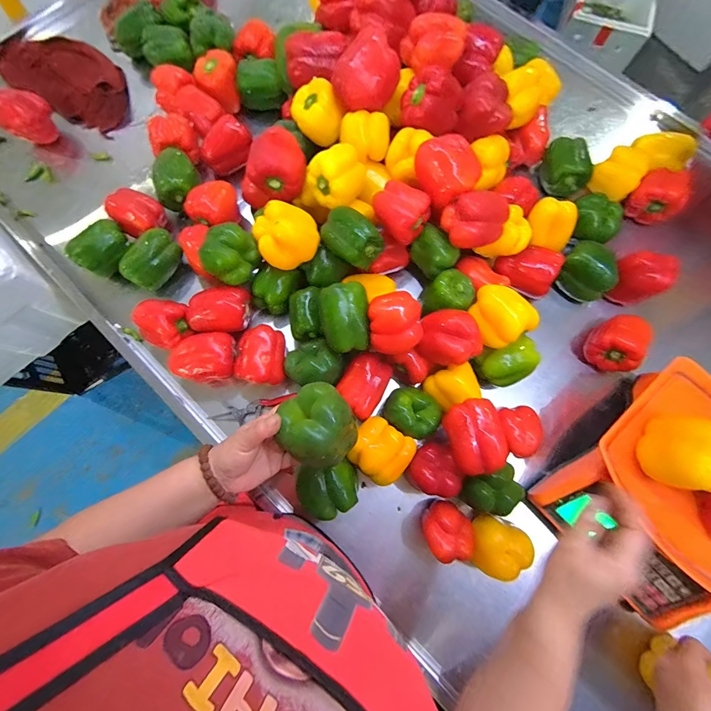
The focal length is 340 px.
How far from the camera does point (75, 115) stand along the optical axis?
0.692 m

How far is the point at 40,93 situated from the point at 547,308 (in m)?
1.077

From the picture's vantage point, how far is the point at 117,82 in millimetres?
715

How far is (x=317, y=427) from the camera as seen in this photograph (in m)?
0.364

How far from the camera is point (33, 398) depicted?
1.343 m

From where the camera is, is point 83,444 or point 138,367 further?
point 83,444

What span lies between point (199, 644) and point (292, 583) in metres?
0.076

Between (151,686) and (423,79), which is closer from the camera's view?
(151,686)

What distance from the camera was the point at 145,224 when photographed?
603 millimetres

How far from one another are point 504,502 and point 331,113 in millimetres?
654

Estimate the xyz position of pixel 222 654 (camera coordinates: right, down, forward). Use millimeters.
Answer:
(-81, 182, 208)

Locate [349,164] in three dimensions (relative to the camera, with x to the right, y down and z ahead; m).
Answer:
(-0.010, -0.293, 0.524)

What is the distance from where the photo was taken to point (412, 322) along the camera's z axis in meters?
0.470

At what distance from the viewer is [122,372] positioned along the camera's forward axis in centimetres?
137.5

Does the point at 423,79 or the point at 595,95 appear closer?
the point at 423,79

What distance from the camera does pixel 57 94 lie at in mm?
704

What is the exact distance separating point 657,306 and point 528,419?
1.788ft

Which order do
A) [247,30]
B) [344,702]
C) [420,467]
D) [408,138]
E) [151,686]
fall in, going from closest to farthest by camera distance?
1. [151,686]
2. [344,702]
3. [420,467]
4. [408,138]
5. [247,30]

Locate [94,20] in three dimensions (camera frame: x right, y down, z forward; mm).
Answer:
(-626, -804, 818)

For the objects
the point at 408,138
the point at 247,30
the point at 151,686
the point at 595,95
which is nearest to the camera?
the point at 151,686

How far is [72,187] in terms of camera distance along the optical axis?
27.81 inches

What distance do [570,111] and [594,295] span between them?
452 millimetres

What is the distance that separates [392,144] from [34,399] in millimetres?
1624
